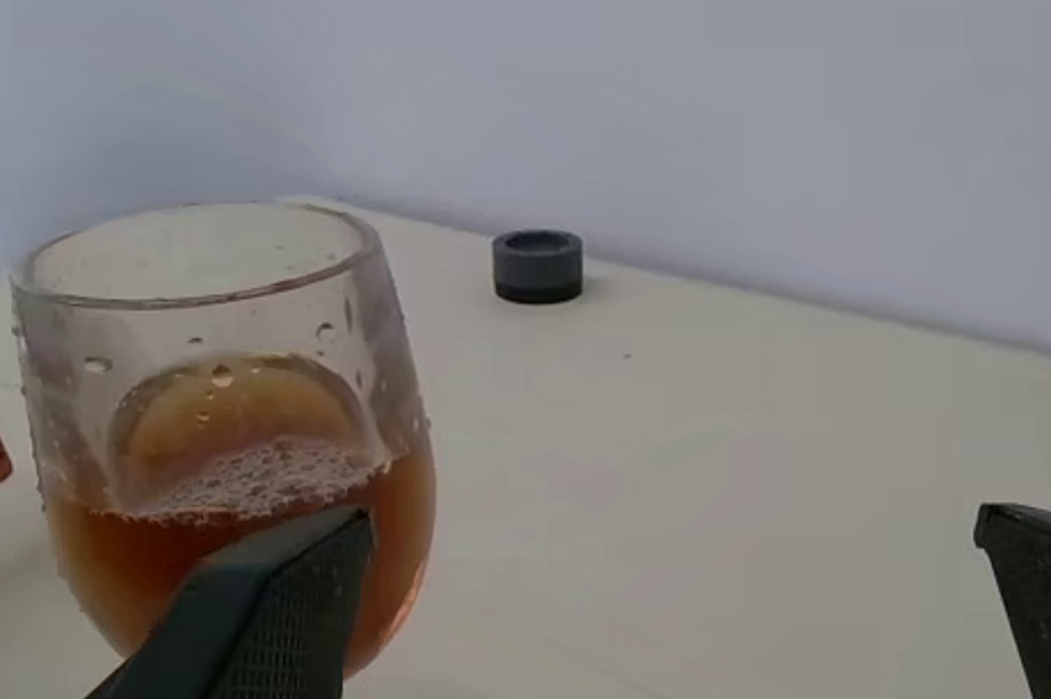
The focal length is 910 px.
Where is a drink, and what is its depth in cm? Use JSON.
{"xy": [229, 444], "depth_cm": 14.6}
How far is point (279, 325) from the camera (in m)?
0.143
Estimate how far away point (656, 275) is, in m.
0.672
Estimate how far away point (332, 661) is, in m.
0.089
